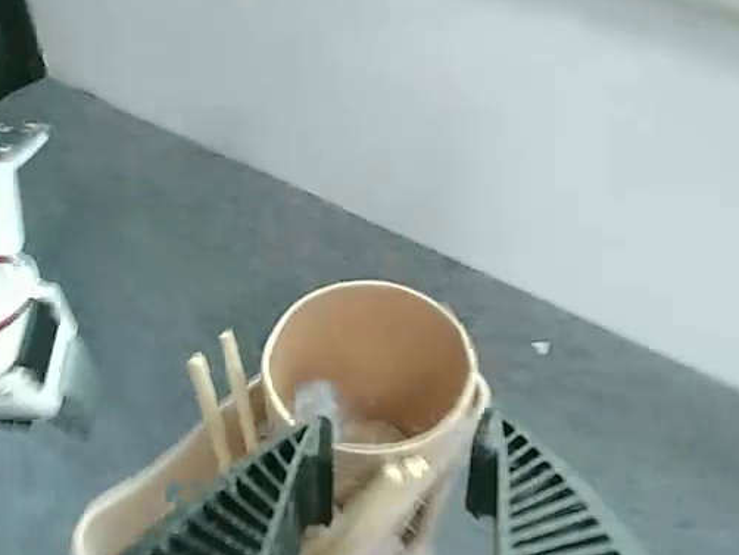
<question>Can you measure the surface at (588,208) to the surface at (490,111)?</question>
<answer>9.3 centimetres</answer>
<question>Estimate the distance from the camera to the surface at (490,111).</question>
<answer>44.6 centimetres</answer>
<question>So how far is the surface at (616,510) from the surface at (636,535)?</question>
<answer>1.7 centimetres</answer>
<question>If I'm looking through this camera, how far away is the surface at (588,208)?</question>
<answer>45.0 centimetres</answer>
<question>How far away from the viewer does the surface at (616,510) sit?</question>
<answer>39.3 centimetres</answer>
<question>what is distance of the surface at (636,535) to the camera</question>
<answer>38.3 centimetres</answer>
